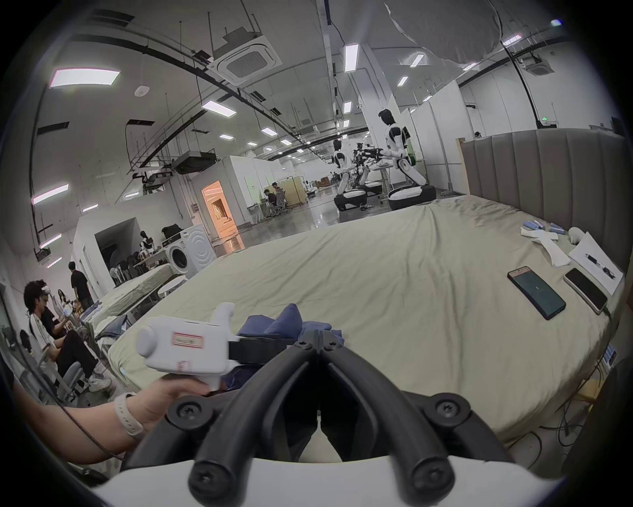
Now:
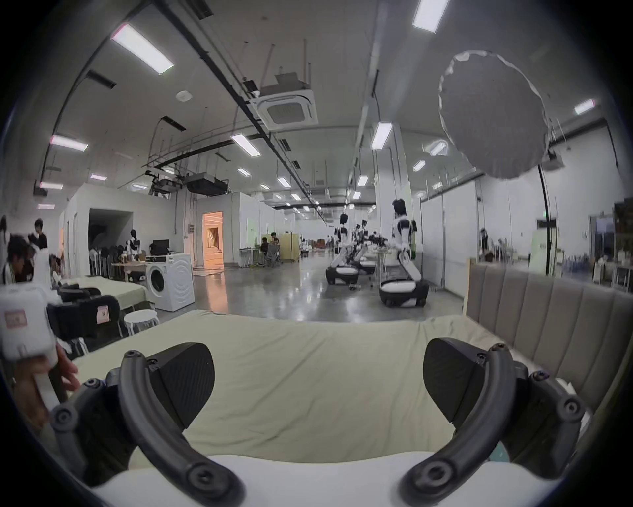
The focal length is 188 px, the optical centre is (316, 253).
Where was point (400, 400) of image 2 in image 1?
[414, 252]
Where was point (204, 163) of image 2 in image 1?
[184, 143]
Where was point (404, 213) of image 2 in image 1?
[393, 122]
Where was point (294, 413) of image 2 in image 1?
[315, 282]
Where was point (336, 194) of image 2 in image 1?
[325, 128]
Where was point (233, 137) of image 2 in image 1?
[204, 106]
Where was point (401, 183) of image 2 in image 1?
[386, 99]
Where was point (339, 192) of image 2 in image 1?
[327, 126]
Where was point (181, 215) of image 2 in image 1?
[181, 199]
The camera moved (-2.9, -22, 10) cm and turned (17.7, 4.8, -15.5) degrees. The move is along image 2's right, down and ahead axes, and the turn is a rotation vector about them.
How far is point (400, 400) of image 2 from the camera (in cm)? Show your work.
In image 1: (414, 252)
Lens distortion: too large to triangulate
Estimated depth ≈ 42.8 cm
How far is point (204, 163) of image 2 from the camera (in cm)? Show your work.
In image 1: (184, 143)
Lens distortion: too large to triangulate
Estimated depth ≈ 695.4 cm
